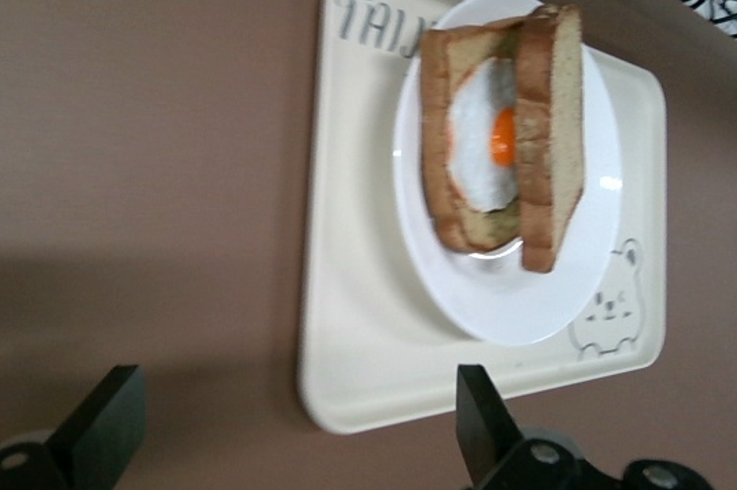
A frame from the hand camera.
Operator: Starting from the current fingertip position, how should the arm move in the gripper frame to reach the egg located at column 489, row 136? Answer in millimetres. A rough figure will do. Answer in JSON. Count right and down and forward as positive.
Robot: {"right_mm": 98, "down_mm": -72, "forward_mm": 143}
